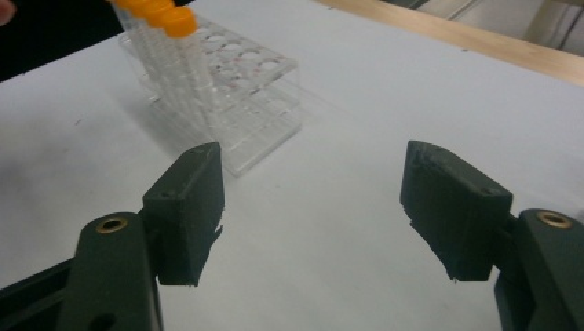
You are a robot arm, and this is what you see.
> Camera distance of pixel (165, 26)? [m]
Its depth is about 0.193 metres.
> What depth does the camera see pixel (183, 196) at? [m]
Roughly 0.072 metres from the viewpoint.
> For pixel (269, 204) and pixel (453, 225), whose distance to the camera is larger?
The farther one is pixel (269, 204).
